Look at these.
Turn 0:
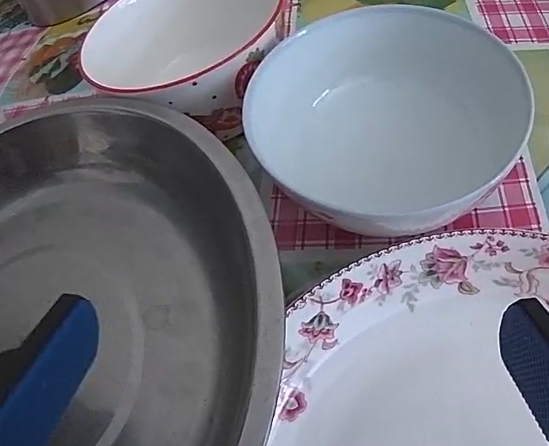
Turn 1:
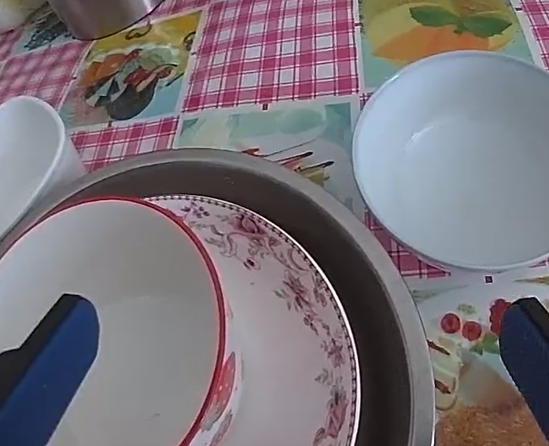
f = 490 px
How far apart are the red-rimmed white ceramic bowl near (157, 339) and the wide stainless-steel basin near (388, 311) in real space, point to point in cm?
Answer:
approx 11.2 cm
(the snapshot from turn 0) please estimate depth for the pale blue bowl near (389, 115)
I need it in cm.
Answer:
20.7 cm or so.
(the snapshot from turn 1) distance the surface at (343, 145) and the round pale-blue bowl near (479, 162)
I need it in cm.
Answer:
My estimate is 8.6 cm.
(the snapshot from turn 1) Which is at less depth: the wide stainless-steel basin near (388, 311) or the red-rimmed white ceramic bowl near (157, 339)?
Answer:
Should be the wide stainless-steel basin.
